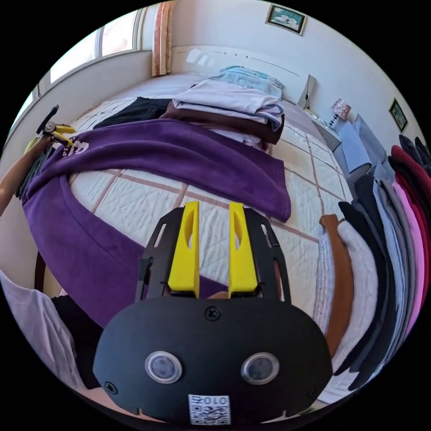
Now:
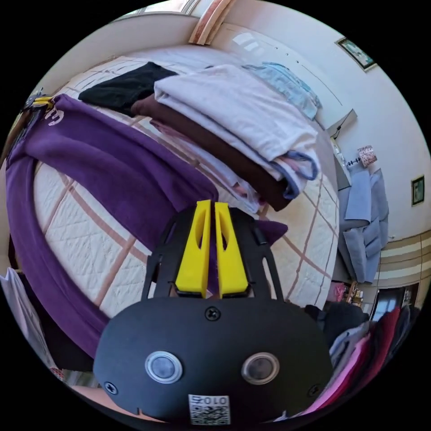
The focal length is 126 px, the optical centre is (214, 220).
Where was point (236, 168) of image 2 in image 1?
[239, 127]
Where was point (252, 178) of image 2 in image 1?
[251, 130]
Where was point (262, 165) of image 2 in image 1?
[252, 118]
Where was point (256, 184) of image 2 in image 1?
[254, 133]
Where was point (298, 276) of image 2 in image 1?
[323, 200]
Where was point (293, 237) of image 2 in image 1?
[302, 173]
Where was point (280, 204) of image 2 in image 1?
[274, 138]
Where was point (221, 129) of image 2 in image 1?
[222, 109]
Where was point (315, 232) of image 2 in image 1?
[319, 170]
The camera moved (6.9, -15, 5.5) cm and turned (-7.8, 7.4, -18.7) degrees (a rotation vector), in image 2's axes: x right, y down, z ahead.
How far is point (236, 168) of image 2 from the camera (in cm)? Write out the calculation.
In image 1: (239, 127)
Lens distortion: too large to triangulate
Depth ≈ 17.0 cm
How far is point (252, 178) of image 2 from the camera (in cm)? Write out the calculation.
In image 1: (251, 130)
Lens distortion: too large to triangulate
Depth ≈ 17.1 cm
